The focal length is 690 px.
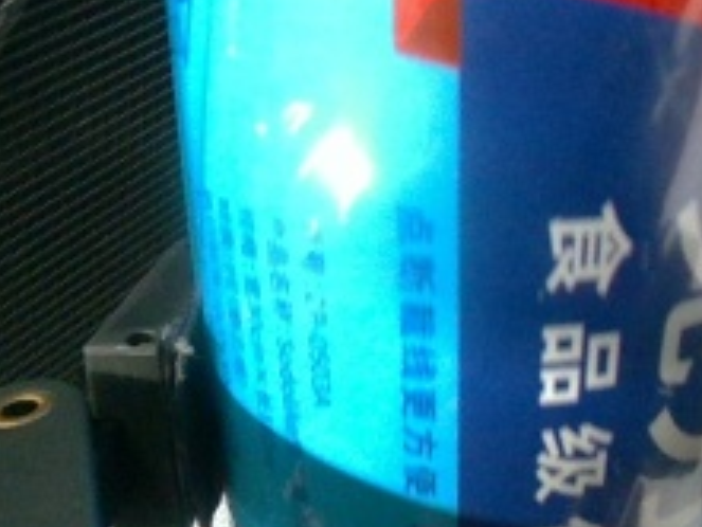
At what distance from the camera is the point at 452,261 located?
52 mm

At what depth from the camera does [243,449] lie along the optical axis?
0.071 m

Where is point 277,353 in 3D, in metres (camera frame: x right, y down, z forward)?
(-0.006, 0.008, 0.061)

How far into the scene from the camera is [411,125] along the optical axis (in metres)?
0.050

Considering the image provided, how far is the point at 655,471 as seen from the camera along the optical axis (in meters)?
0.062

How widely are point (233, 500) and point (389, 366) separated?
0.101ft

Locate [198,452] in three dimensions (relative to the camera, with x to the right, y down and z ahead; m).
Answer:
(-0.017, 0.021, 0.077)

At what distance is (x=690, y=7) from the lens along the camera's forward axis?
4.6cm

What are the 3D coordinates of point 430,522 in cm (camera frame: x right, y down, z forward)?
(0.7, 2.3, 6.2)

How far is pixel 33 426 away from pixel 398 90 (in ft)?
0.158

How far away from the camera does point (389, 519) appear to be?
63 mm

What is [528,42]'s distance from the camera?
0.046 m

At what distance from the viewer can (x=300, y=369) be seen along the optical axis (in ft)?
0.199

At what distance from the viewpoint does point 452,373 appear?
0.056 m

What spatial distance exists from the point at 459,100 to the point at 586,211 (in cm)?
1.3

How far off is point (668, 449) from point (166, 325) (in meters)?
0.052
